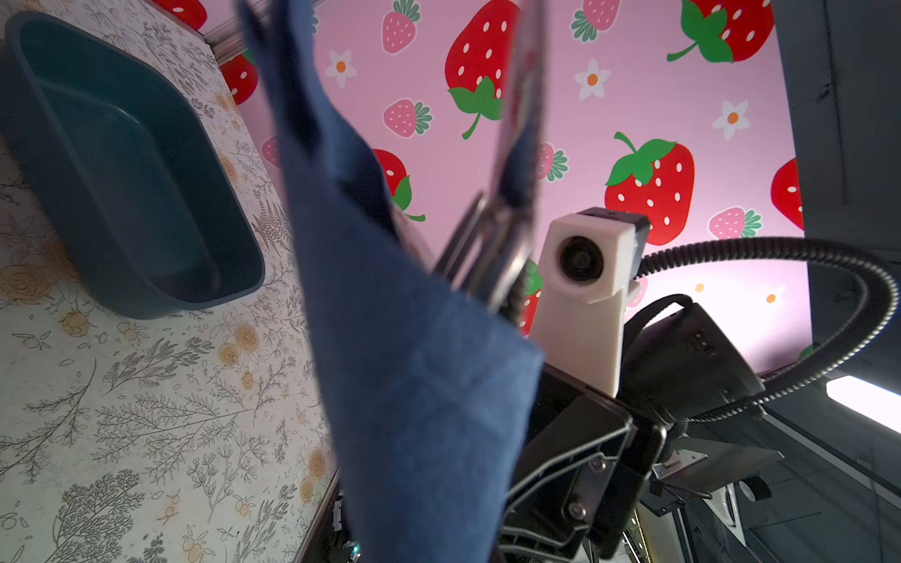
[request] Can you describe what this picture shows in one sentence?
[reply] A robot gripper holds up a piece of blue fabric near a teal plastic bin on a floral-patterned surface, with a pink strawberry-print backdrop and another robot arm behind it.
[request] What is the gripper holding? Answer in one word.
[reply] Cloth
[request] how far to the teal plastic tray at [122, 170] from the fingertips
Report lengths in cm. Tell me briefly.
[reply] About 45.0 cm from the teal plastic tray at [122, 170].
